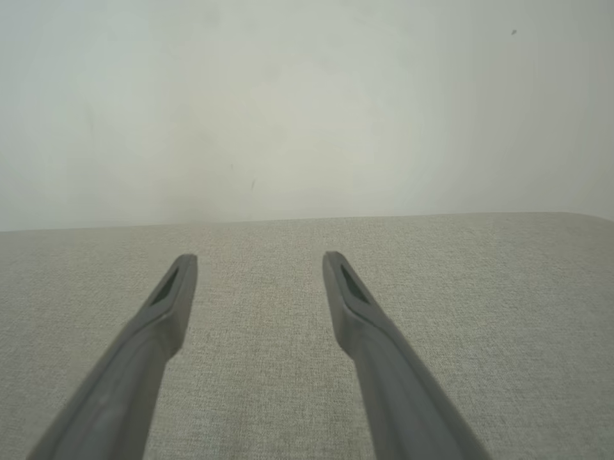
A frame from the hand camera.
Operator: How far is the surface at column 133, row 208 from me, looking through this camera?
Robot: About 57.9cm.
Operator: Determine whether the surface at column 18, row 282 or the surface at column 128, row 346 is closer to the camera.
Robot: The surface at column 128, row 346.
Operator: Okay, the surface at column 215, row 326 versus the surface at column 259, row 31: which one's closer to the camera?
Robot: The surface at column 215, row 326.
Operator: What distance is there between the surface at column 259, row 31 and the surface at column 565, row 70?
Robot: About 43.2cm.
Operator: Depth of the surface at column 565, row 70 from the viewer?
Robot: About 47.6cm.
